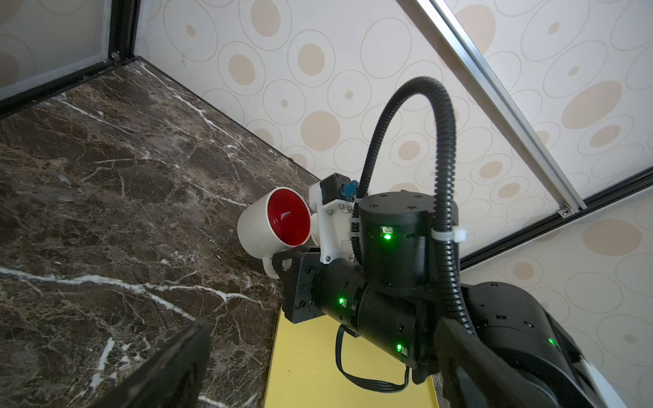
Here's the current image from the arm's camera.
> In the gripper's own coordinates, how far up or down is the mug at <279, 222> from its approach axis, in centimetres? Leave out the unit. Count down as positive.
10.0
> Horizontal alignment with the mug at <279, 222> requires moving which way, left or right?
left
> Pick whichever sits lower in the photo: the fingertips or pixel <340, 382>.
pixel <340, 382>
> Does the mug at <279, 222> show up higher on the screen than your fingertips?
yes
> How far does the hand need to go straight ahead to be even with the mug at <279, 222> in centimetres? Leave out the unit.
25.6
